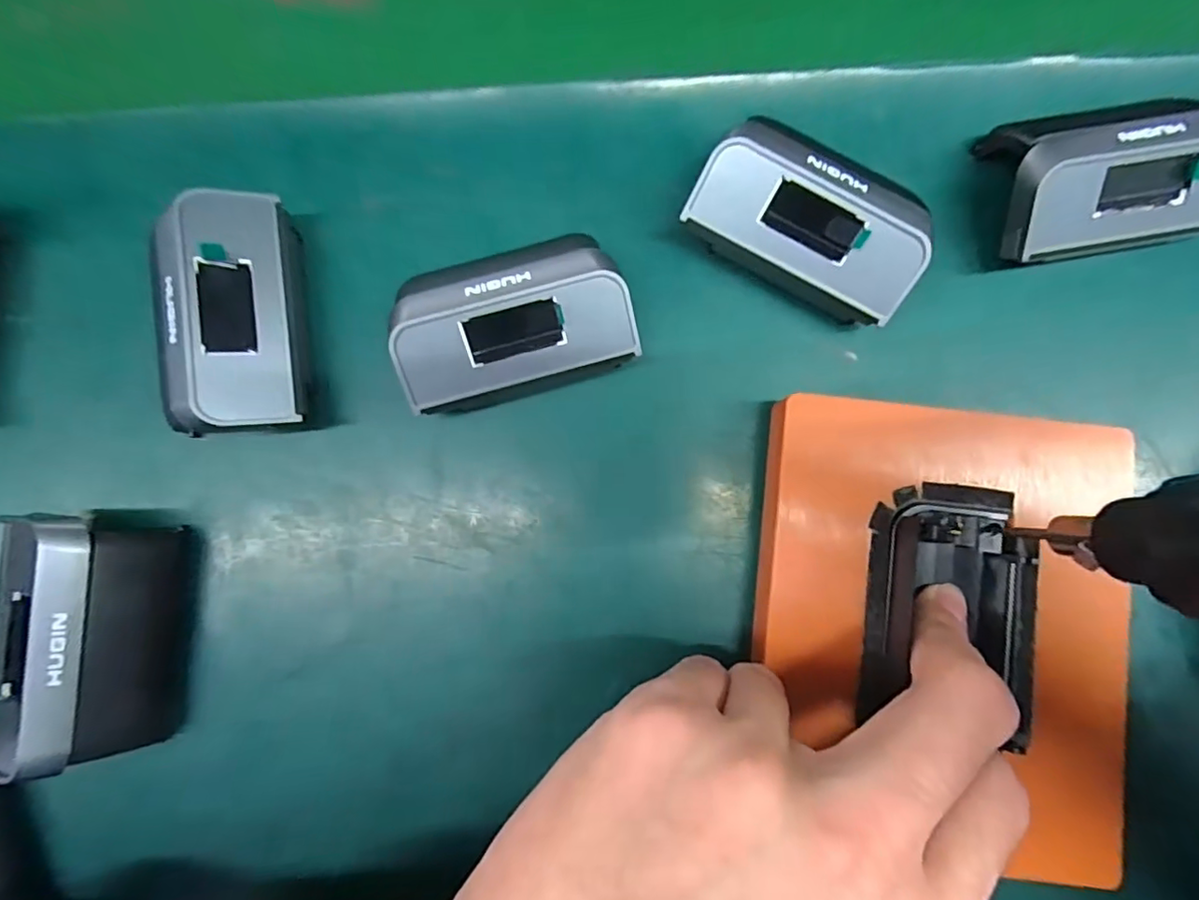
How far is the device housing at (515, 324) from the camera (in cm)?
17.7
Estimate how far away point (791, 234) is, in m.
0.16
